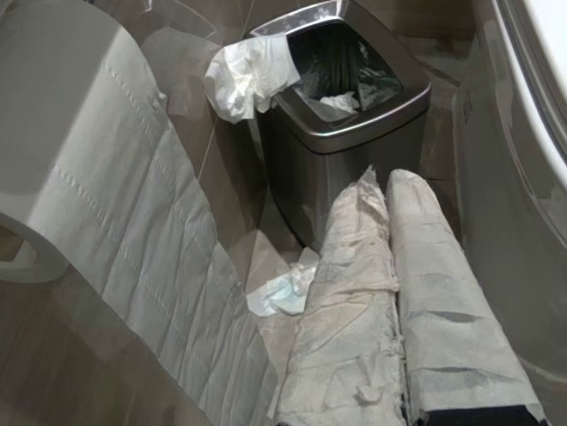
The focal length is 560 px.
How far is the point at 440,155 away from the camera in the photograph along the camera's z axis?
0.98 m

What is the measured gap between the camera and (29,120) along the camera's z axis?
0.673 feet

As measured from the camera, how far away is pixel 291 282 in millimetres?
834

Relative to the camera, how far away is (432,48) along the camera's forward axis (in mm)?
1134

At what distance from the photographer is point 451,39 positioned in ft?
3.70

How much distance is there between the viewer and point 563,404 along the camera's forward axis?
2.248 feet

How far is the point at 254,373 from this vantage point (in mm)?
510
